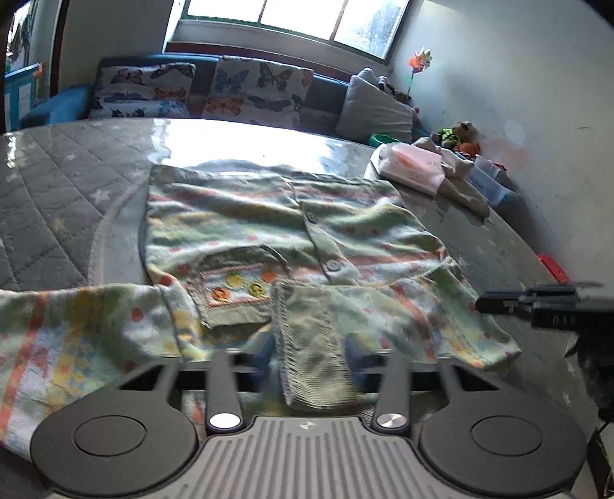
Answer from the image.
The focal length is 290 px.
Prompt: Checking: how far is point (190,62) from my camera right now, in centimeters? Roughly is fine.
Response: 130 cm

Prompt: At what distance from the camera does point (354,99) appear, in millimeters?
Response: 1725 mm

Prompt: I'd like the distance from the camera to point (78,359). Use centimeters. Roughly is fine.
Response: 13 cm

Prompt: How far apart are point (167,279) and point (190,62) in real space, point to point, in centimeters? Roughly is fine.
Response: 181 cm

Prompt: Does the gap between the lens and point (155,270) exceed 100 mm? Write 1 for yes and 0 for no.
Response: 1

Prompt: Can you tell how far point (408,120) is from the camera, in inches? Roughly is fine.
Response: 75 in

